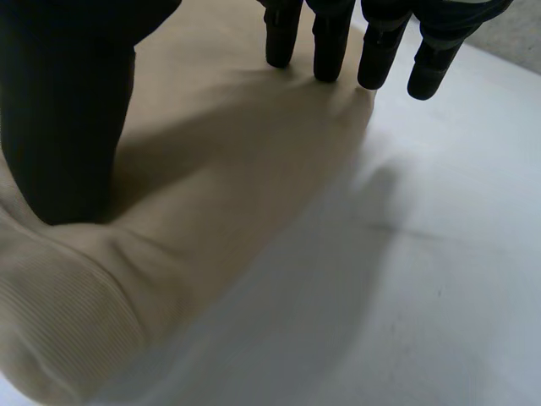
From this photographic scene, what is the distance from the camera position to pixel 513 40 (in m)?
0.49

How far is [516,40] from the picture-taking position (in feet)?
1.61

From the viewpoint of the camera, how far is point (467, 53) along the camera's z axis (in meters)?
0.48

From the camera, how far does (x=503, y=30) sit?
1.629ft

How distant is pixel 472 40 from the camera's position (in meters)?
0.52

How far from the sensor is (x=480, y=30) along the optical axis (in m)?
0.51
